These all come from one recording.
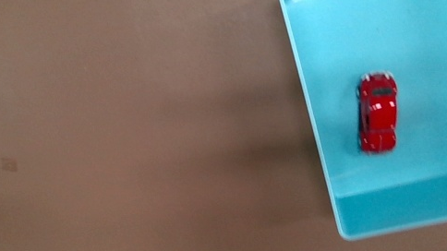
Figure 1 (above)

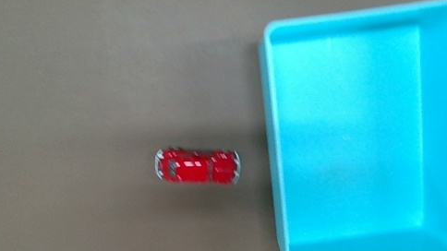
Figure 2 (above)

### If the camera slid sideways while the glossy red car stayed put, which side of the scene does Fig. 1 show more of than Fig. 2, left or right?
Left.

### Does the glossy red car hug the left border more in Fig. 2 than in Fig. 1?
Yes.

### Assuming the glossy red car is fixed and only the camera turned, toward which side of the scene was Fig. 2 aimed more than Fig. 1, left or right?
Right.

